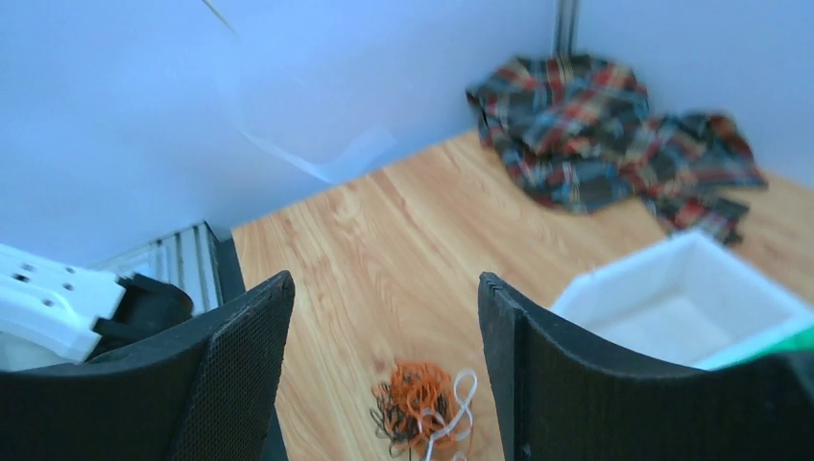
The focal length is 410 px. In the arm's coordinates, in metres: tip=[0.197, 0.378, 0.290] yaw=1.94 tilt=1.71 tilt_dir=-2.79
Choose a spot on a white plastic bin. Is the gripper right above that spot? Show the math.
White plastic bin: at (677, 302)
Where the gripper would land: below the image
Offset right in the image ≈ 0.260 m
Offset up in the image ≈ 0.178 m
Image right, in the arm's axes = (cos(yaw), sin(yaw)) = (cos(1.94), sin(1.94)) = (-0.361, 0.933)
Image up, in the arm's axes = (-sin(yaw), cos(yaw)) = (-0.933, -0.361)
Move = offset right × image right + offset up × image up = 0.260 × (-0.361, 0.933) + 0.178 × (-0.933, -0.361) = (-0.260, 0.178) m
New position = tip + move = (0.197, 0.378) + (-0.260, 0.178) = (-0.063, 0.556) m
Length of the move = √((-0.260)² + 0.178²) = 0.315 m
Lined up (within 0.02 m)? 0.315 ≥ 0.02, so no
